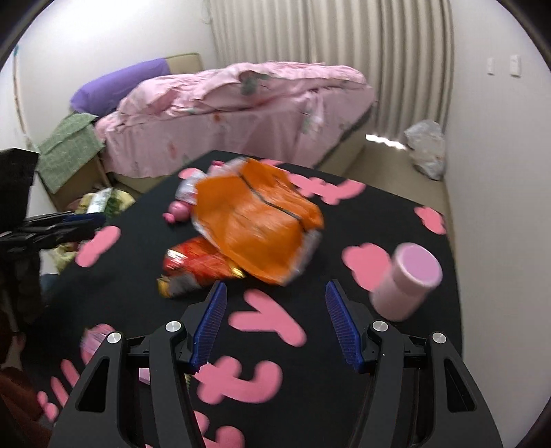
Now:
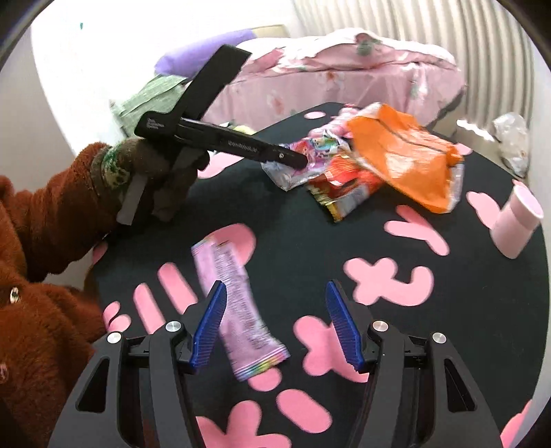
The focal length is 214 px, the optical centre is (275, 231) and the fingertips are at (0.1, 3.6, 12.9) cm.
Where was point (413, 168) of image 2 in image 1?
[254, 236]
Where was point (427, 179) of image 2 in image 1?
[268, 248]
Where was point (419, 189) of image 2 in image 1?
[256, 260]
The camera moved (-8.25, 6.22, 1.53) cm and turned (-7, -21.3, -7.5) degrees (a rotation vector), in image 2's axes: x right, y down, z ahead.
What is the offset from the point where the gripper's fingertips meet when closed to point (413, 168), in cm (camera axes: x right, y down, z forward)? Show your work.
In image 1: (254, 236)
Lens distortion: too large to triangulate
Estimated depth ≈ 17.5 cm
Right of the camera ≈ 13.7 cm
Down from the camera ≈ -6.3 cm
Offset = (right, down, depth) - fingertips = (13.7, -6.3, 17.5) - (0.1, 3.6, 12.9) = (13.6, -9.9, 4.6) cm
If I closed now, would that point be between the fingertips? no
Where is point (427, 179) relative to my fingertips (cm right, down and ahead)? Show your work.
In image 1: (268, 248)
Lens distortion: too large to triangulate
Estimated depth ≈ 16.5 cm
Right of the camera ≈ 14.8 cm
Down from the camera ≈ -5.1 cm
Offset = (right, down, depth) - fingertips = (14.8, -5.1, 16.5) - (0.1, 3.6, 12.9) = (14.7, -8.7, 3.6) cm
If I closed now, would that point be between the fingertips? no
